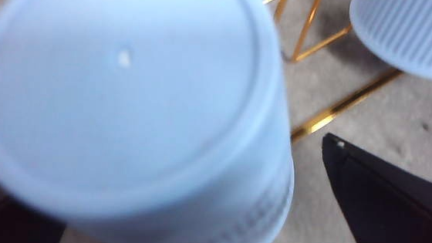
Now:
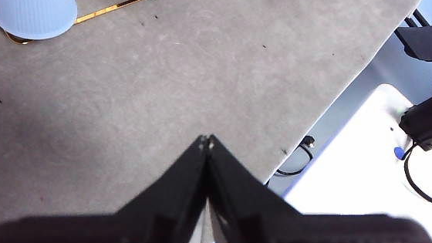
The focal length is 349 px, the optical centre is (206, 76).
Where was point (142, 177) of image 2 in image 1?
out of view
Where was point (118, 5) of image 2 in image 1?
[336, 110]
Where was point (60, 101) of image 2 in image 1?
out of view
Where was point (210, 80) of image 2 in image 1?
out of view
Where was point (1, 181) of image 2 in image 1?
out of view
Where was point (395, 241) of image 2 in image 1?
on the gripper
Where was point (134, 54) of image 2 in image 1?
hidden
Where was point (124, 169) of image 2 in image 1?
out of view
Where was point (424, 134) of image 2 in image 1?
out of view
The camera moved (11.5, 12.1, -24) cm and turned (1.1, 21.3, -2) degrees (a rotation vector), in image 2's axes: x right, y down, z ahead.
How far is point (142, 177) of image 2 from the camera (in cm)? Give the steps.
In image 1: out of view, so can't triangulate
Depth by eye ≈ 37.4 cm
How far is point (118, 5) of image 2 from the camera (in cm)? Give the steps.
In image 1: (336, 110)
Lens distortion: small
With the camera's turn undone = (336, 110) rotated by (-1.1, -21.3, 2) degrees = (200, 117)
Shift in y = 117 − 5 = 112 px
Pixels from centre = 117 − 76 = 41 px
Depth = (focal length × move down − pixels from centre × move ahead) ÷ shift = (349 × 12.1 − 41 × (-24)) ÷ 112 = (4222.9 − (-984)) ÷ 112 = 5206.9 ÷ 112 = 46.5 cm
